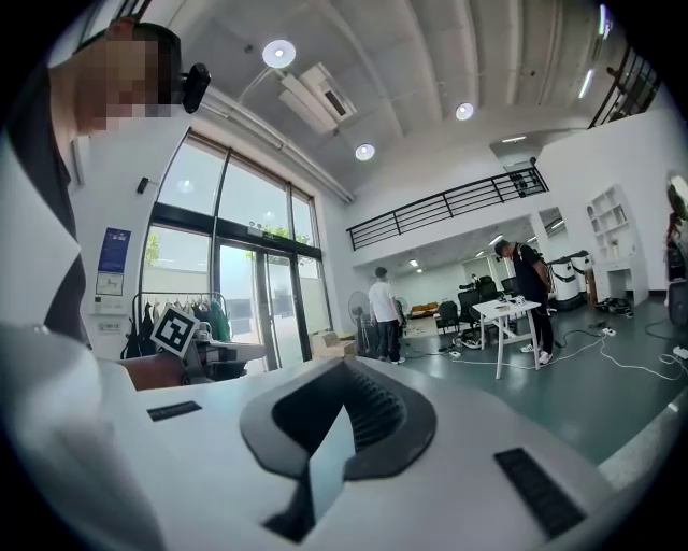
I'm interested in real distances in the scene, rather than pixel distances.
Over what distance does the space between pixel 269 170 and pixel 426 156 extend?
447.8cm

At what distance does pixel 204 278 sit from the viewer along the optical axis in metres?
1.830

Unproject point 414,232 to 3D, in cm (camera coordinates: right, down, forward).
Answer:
(182.3, -120.0, 408.6)

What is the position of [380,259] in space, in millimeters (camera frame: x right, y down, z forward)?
(996, -529, 4717)

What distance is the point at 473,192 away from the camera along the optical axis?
3.398 m

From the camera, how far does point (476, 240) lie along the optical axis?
163.79 inches

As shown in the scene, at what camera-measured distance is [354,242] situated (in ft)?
16.654

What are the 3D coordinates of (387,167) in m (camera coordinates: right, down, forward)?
(1.343, -3.594, 4.621)

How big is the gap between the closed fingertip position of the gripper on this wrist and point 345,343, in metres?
2.975

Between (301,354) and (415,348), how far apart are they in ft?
7.618

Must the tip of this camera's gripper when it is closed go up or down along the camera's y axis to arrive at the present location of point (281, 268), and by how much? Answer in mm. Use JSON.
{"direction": "up", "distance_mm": 235}

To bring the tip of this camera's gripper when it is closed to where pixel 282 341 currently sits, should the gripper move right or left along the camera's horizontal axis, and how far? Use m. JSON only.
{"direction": "left", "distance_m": 1.113}

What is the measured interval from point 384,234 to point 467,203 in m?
2.445

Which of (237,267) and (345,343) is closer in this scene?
(237,267)

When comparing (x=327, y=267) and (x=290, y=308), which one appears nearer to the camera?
(x=290, y=308)

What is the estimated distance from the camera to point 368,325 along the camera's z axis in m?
3.479

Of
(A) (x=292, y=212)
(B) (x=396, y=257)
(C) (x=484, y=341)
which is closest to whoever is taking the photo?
(C) (x=484, y=341)

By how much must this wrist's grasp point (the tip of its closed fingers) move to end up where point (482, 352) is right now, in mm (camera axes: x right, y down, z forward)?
(2072, 1080, 1815)

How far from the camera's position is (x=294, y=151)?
3.068 m

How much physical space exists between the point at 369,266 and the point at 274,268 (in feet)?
10.720

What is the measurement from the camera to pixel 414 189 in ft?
13.893

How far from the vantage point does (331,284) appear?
3.919 m

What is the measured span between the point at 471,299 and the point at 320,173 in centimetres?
474.3

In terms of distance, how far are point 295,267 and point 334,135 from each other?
393.5cm

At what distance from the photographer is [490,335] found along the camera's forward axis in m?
2.321

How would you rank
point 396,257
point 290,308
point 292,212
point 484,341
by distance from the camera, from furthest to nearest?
point 396,257 → point 292,212 → point 290,308 → point 484,341

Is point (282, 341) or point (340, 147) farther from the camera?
point (340, 147)
